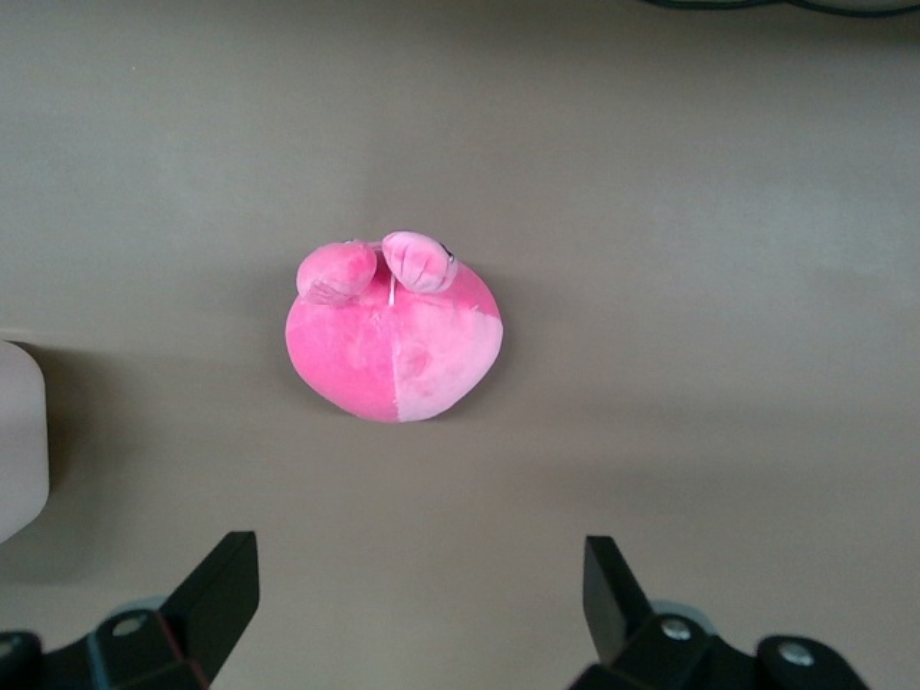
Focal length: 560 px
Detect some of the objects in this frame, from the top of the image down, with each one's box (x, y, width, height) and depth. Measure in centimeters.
- pink plush toy: [286, 231, 217, 192]; 42.6 cm
- white plastic object: [0, 341, 49, 202]; 51.1 cm

